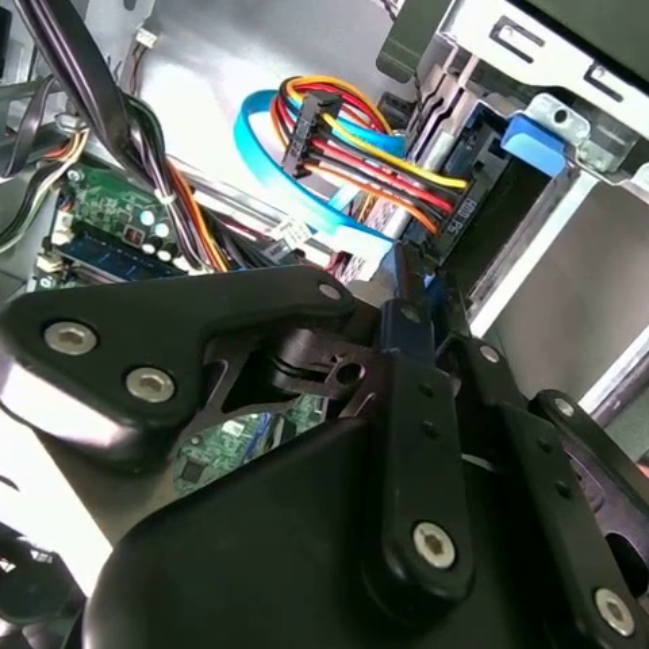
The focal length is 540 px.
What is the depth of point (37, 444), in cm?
6.6
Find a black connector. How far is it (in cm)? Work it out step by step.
Pixel: (319, 104)
Edges: (291, 175), (328, 92)
Span in the image = √((328 - 291)² + (175 - 92)²) = 91 px
Physical span ≈ 2.5 cm
Distance = focal length · physical span / span in the image = 540 · 2.5 / 91 = 14.8 cm
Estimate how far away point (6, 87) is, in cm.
20.6
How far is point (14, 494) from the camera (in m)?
0.07
